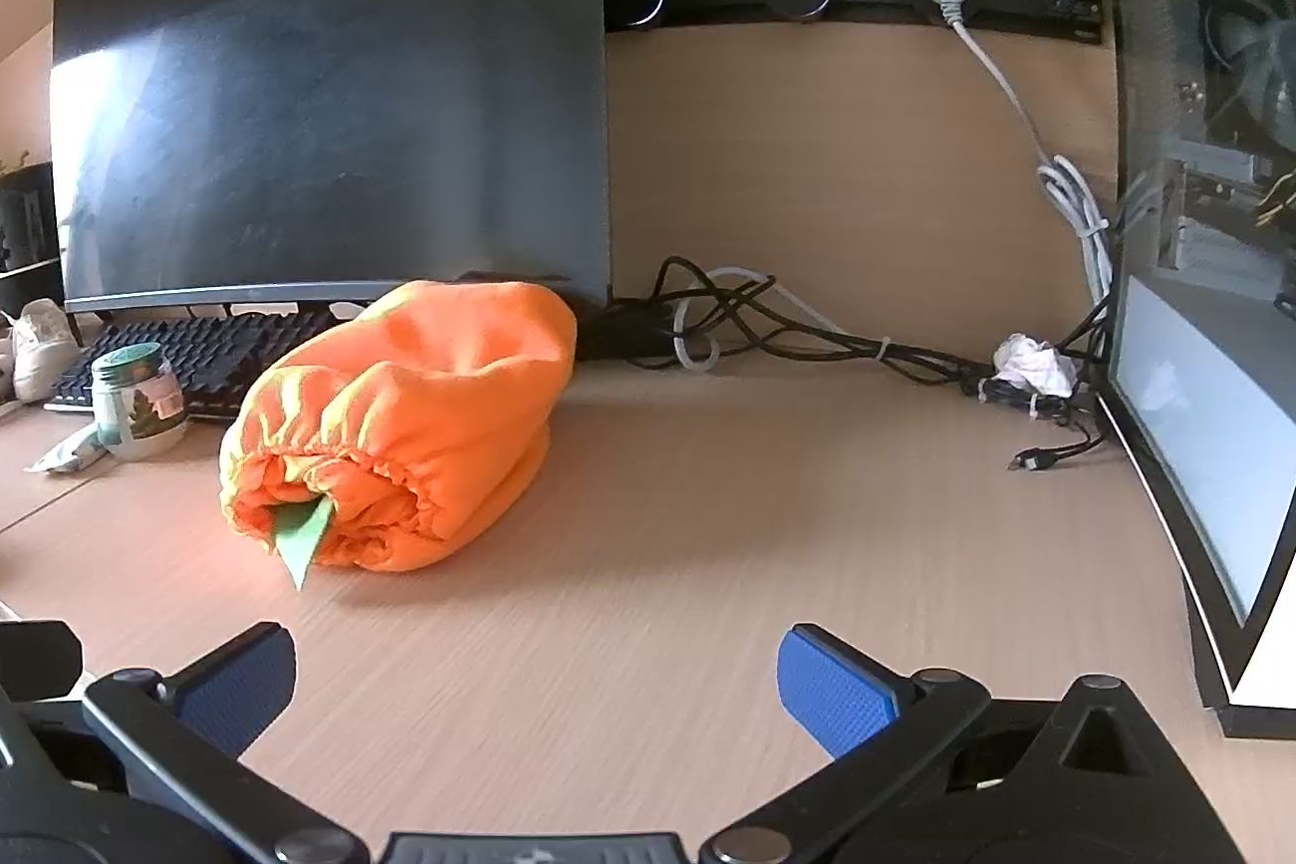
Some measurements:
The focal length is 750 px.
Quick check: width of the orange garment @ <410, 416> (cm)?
17.5
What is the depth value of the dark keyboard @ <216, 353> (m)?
0.621
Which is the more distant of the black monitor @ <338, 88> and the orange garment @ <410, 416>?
black monitor
